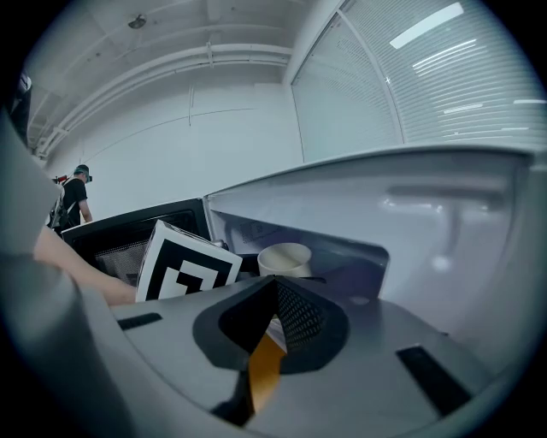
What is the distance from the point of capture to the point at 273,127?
1629mm

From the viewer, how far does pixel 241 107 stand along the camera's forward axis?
58.86 inches

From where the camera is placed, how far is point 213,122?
56.63 inches

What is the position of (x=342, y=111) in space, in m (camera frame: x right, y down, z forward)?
(0.526, -0.818, 0.779)

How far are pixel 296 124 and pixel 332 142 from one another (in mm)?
731

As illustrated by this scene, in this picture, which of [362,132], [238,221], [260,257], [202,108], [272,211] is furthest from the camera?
[202,108]

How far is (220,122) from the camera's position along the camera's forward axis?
1.465 metres

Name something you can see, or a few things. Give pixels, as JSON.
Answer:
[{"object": "person", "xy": [73, 201]}]

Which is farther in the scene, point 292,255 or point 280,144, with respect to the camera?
point 280,144

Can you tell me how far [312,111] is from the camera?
112.1 centimetres

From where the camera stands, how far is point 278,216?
85 mm

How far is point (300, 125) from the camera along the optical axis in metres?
1.391

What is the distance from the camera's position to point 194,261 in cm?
8.1

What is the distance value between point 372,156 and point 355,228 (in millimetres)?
28

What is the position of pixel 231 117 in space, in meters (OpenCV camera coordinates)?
(-0.608, -1.367, 1.488)

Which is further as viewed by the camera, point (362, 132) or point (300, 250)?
point (362, 132)

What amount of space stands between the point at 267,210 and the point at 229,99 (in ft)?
7.374

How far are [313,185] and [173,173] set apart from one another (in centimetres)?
198.2
